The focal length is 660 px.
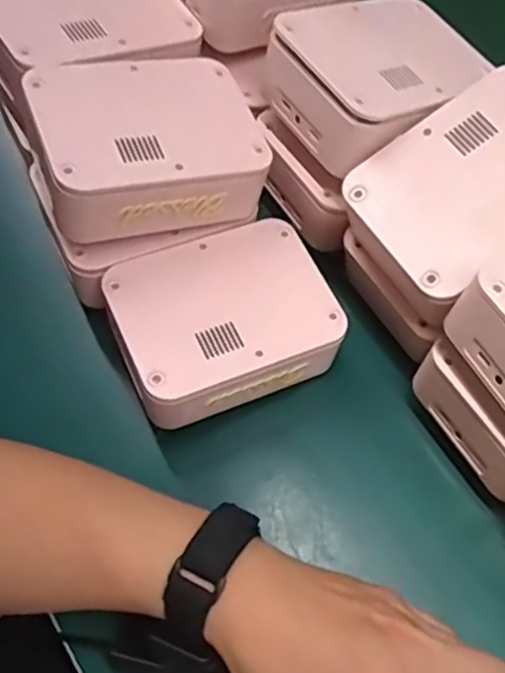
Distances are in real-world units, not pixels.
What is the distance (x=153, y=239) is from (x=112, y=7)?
0.618 ft

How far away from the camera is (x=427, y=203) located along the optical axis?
14.68 inches

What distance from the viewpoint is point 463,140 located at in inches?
14.85

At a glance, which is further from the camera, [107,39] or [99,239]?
[107,39]

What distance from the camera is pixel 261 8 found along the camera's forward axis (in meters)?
0.44

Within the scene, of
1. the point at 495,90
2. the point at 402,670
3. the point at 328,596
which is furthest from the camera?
the point at 495,90

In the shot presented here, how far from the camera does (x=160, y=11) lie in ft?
1.59

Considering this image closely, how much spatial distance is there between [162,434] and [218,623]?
0.14 meters

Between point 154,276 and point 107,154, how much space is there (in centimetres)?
7.9

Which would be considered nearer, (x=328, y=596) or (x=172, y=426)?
(x=328, y=596)

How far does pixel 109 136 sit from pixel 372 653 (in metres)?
0.30

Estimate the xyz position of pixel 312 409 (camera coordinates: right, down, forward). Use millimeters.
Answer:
(38, 47, 417)

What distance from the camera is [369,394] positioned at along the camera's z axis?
42.4 centimetres

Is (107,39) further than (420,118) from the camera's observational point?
Yes

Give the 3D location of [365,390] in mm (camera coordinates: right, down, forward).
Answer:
(73, 35, 425)

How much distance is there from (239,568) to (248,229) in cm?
21.2

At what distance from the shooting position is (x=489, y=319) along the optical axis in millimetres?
323

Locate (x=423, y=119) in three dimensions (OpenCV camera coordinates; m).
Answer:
(0.098, -0.124, 0.385)

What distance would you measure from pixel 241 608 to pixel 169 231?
220mm

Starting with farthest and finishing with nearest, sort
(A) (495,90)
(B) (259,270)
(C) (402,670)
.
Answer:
(B) (259,270), (A) (495,90), (C) (402,670)

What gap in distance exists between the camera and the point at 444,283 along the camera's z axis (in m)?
0.35

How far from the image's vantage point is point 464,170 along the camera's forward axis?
373 millimetres

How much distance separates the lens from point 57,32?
419 millimetres
